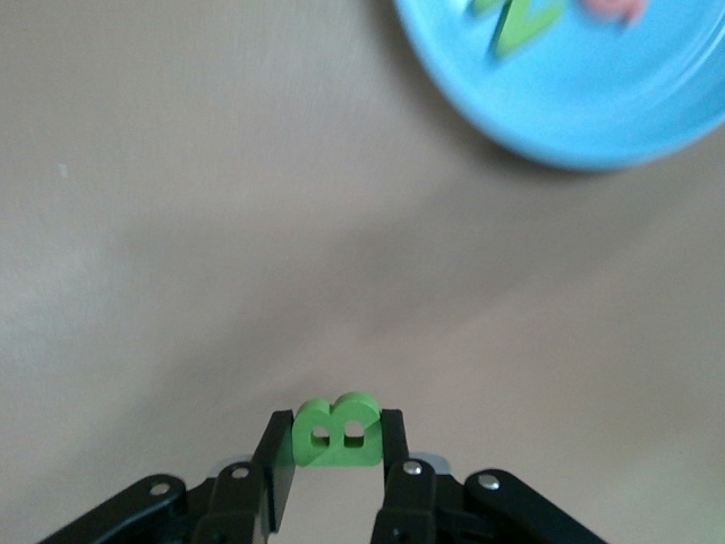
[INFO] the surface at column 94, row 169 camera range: 18.4 centimeters.
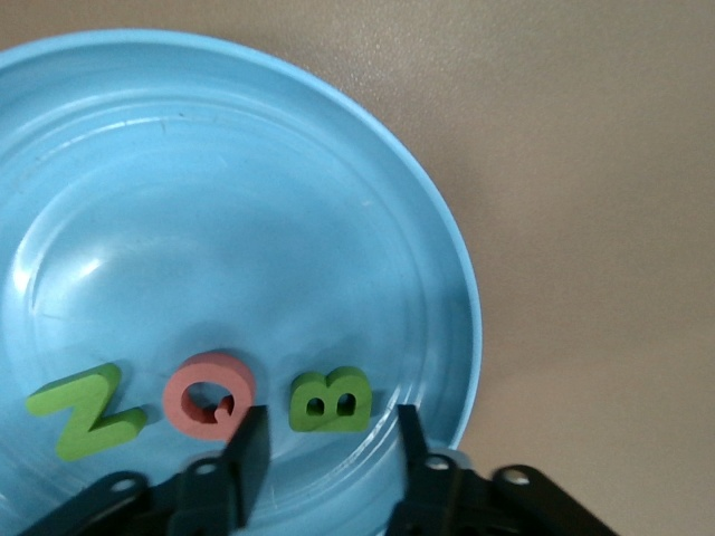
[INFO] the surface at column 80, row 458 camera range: 16.0 centimeters.
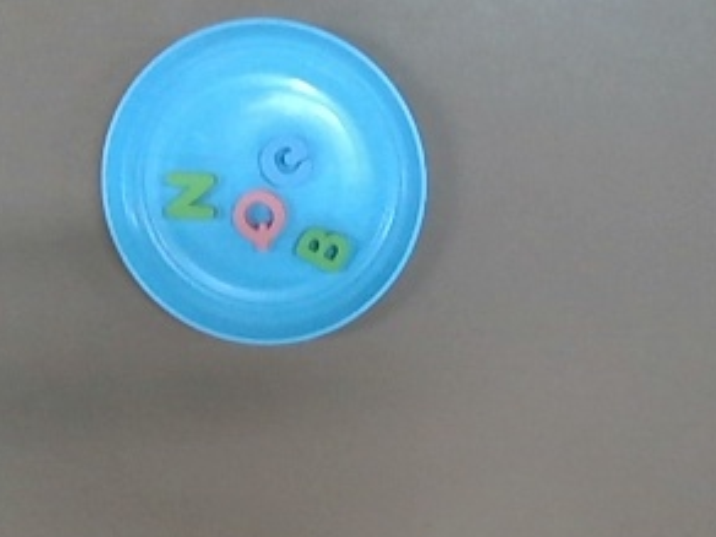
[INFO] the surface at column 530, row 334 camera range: 62.0 centimeters.
